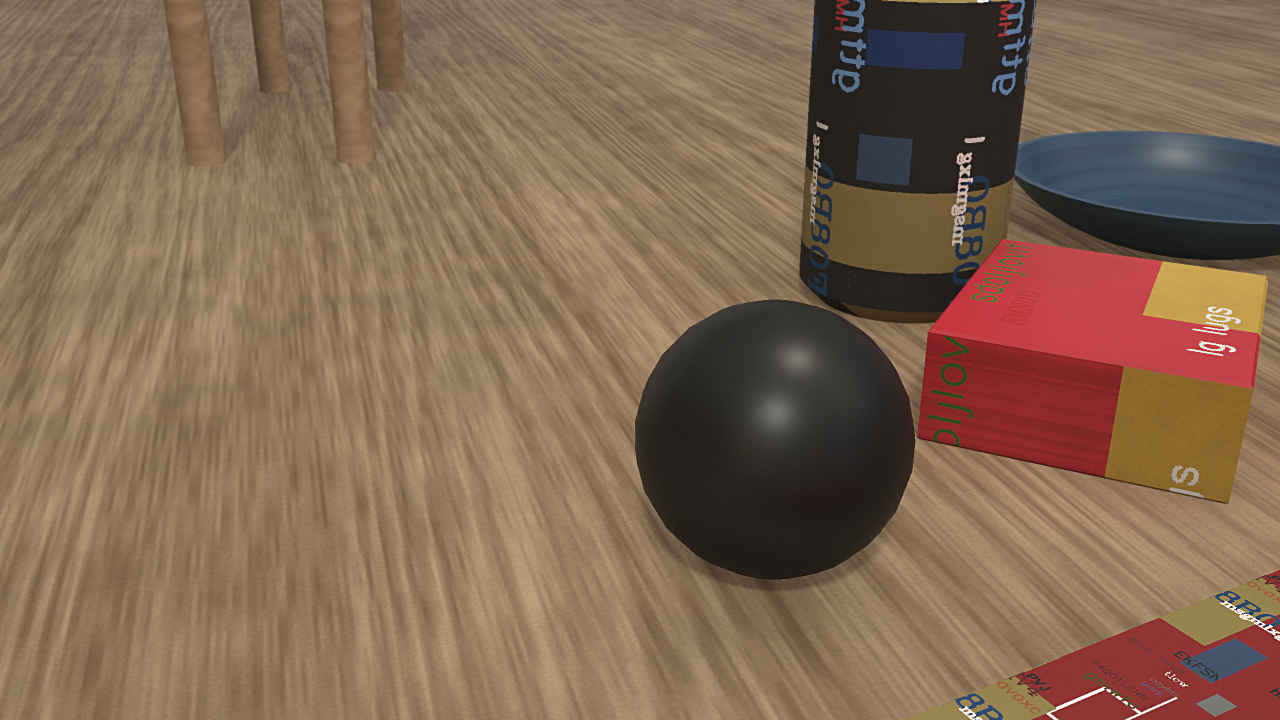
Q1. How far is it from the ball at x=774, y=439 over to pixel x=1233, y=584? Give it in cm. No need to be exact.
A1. 11

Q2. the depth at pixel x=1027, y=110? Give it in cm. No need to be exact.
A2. 68

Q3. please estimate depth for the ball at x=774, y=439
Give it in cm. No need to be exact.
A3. 22

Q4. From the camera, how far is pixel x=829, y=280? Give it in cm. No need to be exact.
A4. 39

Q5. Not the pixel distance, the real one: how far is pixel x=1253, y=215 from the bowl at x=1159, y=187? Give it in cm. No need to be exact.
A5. 4

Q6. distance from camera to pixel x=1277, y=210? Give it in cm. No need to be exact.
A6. 48

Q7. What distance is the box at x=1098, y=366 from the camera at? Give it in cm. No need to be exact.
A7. 29

